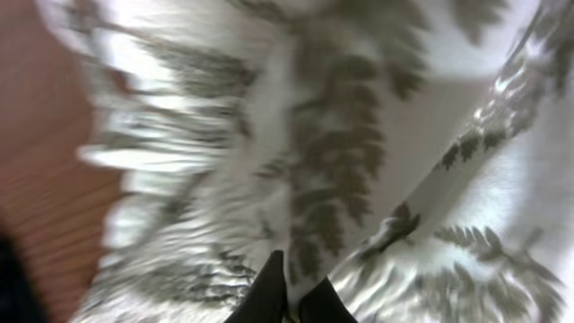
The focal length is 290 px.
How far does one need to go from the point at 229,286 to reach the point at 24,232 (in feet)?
0.582

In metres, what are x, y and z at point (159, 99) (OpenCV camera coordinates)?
(-0.072, -0.035, 0.160)

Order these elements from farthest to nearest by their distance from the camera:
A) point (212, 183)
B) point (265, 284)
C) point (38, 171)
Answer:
point (38, 171), point (212, 183), point (265, 284)

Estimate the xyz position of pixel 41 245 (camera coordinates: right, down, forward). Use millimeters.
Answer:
(-188, 63, 219)

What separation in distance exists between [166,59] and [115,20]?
0.039 meters

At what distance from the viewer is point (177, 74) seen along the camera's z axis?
15.2 centimetres

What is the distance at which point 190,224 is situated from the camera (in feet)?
0.545

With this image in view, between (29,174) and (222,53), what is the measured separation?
0.588ft

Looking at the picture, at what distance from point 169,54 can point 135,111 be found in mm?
41

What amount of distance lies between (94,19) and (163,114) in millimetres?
69

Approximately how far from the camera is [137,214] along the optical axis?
0.179 m

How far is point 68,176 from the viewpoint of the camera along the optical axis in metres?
0.197

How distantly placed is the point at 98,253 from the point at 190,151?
11.5 cm

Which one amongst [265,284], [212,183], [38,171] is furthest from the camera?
[38,171]

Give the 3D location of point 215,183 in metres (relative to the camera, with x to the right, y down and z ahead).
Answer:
(-0.040, 0.012, 0.158)

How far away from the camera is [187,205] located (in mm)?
165

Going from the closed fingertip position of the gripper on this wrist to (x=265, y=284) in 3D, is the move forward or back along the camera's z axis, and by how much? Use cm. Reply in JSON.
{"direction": "back", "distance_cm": 2.6}

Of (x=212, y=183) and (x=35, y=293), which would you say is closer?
(x=212, y=183)

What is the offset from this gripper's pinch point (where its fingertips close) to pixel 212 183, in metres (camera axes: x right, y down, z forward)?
(-0.041, -0.022, 0.063)

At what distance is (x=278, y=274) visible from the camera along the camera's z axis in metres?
0.075

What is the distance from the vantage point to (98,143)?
18.3 cm

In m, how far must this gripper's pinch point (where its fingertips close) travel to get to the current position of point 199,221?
0.085

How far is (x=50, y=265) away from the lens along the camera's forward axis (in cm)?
22.0

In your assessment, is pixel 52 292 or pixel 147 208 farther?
pixel 52 292

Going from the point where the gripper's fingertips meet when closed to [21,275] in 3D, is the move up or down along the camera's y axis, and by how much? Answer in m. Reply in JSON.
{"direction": "down", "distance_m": 0.055}

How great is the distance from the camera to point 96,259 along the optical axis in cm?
20.5

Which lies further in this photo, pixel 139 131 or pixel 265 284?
pixel 139 131
